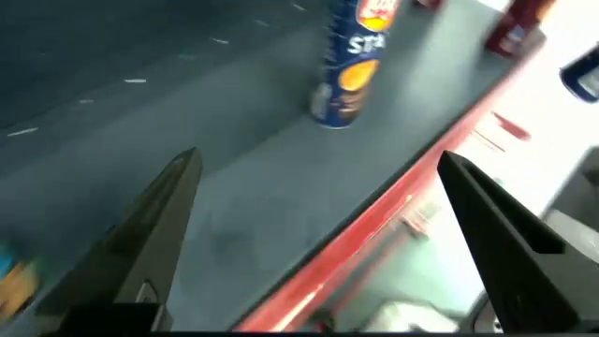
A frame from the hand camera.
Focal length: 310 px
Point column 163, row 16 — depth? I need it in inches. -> About 14.0 in
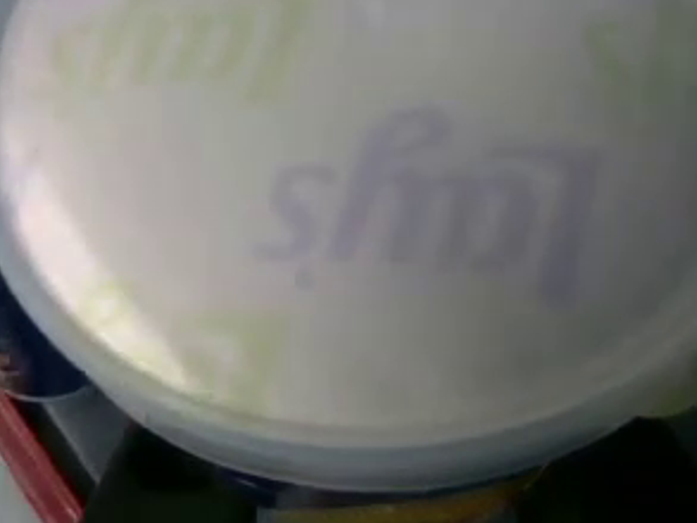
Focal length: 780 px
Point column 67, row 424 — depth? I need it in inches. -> About 12.5 in
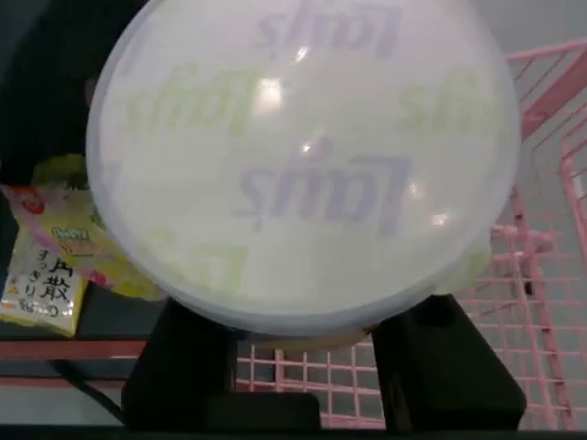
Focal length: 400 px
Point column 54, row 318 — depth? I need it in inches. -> About 21.0 in
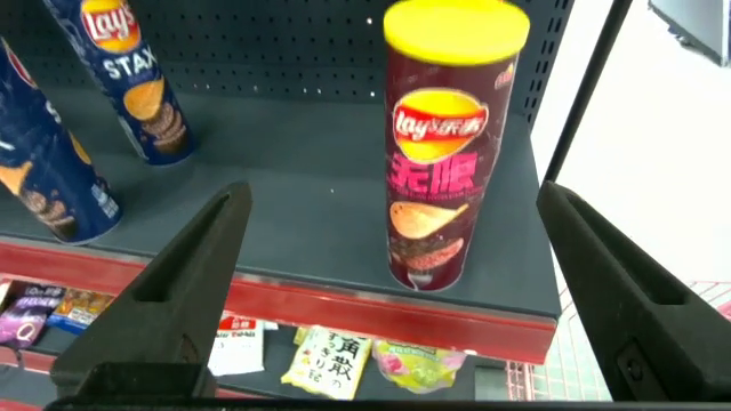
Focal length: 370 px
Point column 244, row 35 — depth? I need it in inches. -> About 19.7 in
